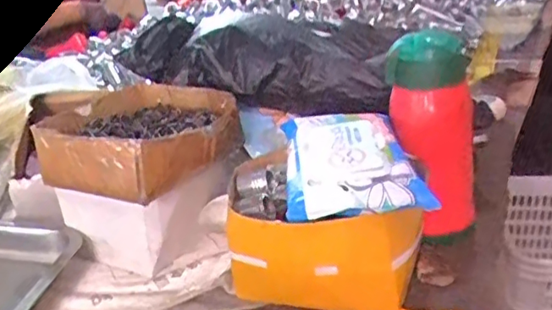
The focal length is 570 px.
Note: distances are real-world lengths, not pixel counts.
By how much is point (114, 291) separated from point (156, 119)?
0.639 feet

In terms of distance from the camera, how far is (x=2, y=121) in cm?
70.9

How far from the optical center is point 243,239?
49.2 centimetres

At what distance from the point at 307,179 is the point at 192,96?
0.792 feet

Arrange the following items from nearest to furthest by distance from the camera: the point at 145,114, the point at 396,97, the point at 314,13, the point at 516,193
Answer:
the point at 396,97 < the point at 145,114 < the point at 314,13 < the point at 516,193

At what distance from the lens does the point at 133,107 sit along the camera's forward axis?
2.204ft

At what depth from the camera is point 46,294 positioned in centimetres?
56.2

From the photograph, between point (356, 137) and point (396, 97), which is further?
point (396, 97)

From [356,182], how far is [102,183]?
0.781 ft

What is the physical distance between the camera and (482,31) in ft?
4.51

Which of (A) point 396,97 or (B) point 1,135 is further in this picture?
(B) point 1,135

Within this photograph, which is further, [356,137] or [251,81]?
[251,81]

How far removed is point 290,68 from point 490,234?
58.6 centimetres

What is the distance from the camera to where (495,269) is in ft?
3.54

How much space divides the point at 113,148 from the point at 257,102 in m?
0.21

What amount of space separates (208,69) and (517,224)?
1.14m

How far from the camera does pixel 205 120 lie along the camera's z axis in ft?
2.09

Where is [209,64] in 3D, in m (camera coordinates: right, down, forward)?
(-0.079, -0.107, 0.676)

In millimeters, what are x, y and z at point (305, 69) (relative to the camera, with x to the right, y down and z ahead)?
(33, -96, 637)

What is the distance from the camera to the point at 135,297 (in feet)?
1.78

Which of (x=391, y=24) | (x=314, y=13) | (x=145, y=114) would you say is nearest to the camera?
(x=145, y=114)

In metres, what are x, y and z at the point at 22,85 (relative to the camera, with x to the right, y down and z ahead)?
(-0.345, -0.095, 0.776)

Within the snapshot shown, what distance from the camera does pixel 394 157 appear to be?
1.572 ft
